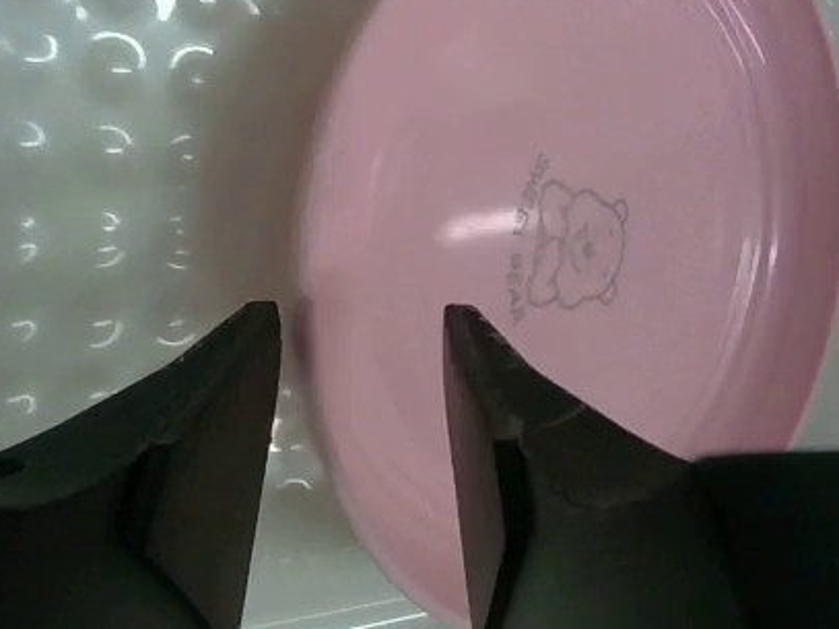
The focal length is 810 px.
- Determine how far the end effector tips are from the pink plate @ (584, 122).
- 4.1 inches
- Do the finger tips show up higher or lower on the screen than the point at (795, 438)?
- higher
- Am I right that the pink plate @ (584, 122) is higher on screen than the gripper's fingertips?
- yes
